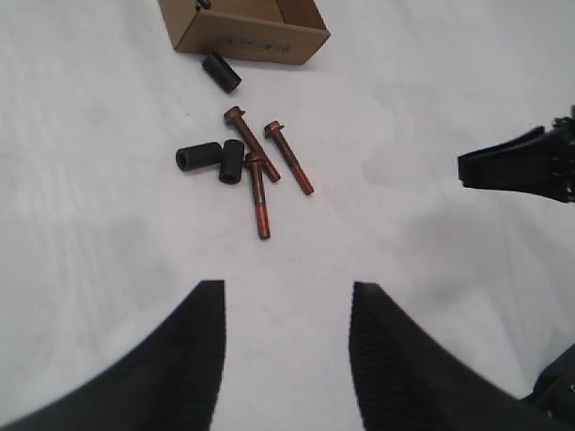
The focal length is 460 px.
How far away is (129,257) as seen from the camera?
310 millimetres

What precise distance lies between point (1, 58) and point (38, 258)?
0.141 meters

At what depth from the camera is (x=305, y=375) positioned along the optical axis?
35.5 centimetres

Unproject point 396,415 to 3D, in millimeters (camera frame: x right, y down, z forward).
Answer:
(19, 34, 82)

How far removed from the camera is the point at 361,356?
4.27 inches

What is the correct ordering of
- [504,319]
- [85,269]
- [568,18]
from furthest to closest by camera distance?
[568,18]
[504,319]
[85,269]

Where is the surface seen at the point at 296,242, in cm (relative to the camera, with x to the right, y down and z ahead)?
(0.8, 2.3, 39.7)

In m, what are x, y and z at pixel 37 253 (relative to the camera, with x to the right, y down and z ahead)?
(-0.149, 0.023, 0.279)

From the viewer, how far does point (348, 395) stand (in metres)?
0.371

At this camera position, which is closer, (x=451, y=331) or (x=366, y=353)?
(x=366, y=353)

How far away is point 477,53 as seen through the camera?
762mm

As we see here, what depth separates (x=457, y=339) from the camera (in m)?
0.470

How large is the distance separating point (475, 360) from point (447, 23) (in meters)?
0.533

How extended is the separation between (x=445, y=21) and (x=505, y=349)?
1.687 feet

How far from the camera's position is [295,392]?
1.134 feet

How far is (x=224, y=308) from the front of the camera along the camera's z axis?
0.115 m

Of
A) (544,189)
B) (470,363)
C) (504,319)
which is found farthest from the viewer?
(504,319)

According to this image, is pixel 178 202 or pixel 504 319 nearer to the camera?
pixel 178 202

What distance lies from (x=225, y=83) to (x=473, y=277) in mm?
343

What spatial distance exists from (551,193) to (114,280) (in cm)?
30.0

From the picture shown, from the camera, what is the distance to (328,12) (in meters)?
0.556

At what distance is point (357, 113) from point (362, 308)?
436 mm

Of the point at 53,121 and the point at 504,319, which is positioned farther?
the point at 504,319
